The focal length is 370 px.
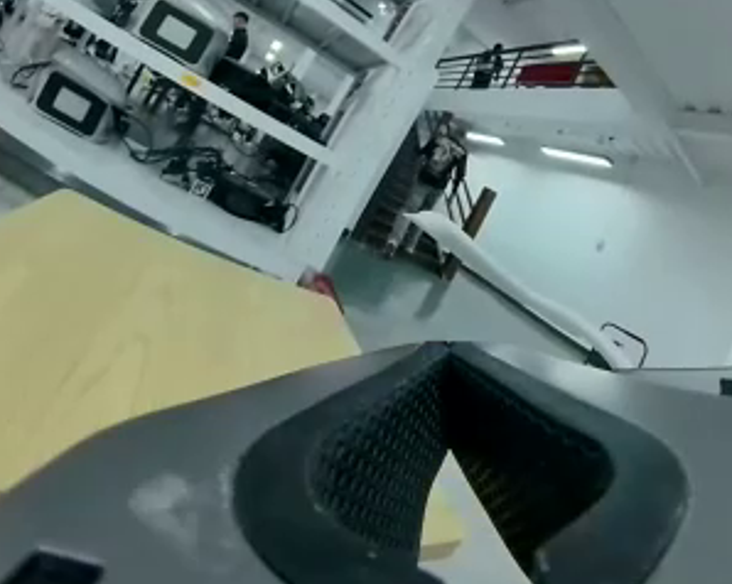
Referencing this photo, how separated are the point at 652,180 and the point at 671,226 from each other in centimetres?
71.3

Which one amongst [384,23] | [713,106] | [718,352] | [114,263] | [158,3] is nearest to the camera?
[114,263]

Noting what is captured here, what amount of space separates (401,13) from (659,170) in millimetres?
4156

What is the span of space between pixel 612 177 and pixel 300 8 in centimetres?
474.4

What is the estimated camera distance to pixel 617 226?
13.341 feet

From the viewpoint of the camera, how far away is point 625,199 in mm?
4006

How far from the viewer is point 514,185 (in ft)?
18.334

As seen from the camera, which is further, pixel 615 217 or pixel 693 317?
pixel 615 217

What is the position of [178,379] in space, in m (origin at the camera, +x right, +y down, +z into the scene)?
(-0.208, 0.104, 0.428)

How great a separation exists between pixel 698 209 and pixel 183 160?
15.992 feet

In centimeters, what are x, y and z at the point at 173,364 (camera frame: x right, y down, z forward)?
(-22.3, 9.2, 44.5)

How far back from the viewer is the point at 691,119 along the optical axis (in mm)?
2223

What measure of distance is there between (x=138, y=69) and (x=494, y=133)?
5652mm

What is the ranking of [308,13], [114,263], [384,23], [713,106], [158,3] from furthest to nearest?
[713,106]
[384,23]
[308,13]
[158,3]
[114,263]

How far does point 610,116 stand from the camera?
3.160 metres

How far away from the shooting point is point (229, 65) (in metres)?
1.231

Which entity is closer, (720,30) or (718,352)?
(720,30)

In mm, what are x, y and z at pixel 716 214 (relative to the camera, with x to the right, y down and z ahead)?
(3867, -569, 3024)

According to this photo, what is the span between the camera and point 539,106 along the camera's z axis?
159.07 inches

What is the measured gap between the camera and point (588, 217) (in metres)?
4.442

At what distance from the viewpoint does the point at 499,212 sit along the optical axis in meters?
5.754

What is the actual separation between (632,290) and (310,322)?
4444mm

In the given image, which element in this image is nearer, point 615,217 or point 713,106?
point 713,106
